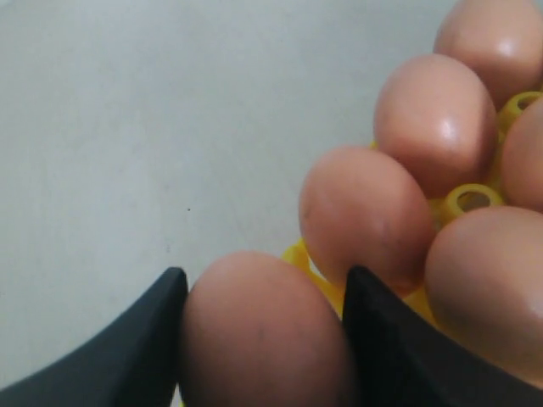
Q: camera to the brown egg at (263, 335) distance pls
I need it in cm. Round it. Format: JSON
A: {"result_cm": 9}
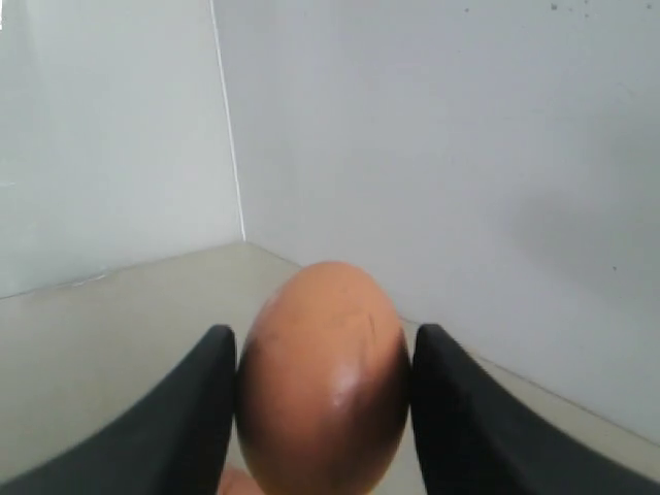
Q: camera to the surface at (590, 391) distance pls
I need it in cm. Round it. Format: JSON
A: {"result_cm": 39}
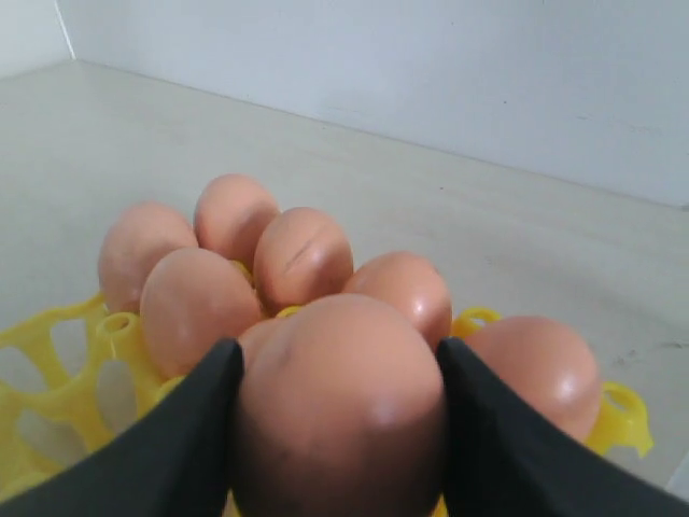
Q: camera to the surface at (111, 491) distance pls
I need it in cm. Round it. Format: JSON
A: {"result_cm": 6}
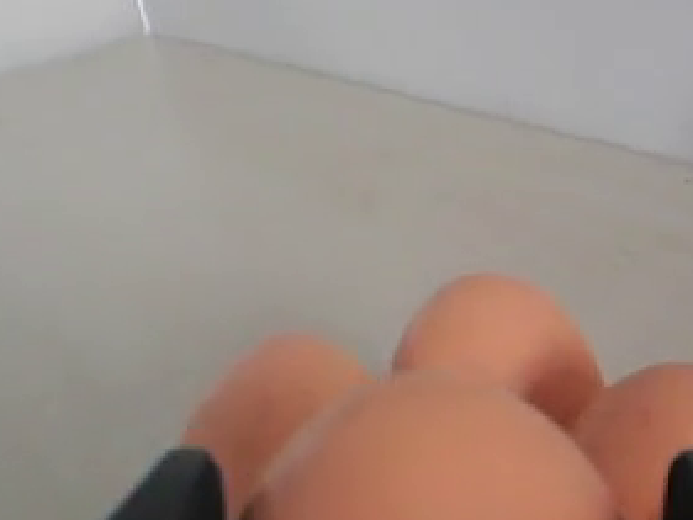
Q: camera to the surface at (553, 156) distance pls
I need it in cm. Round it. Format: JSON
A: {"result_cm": 52}
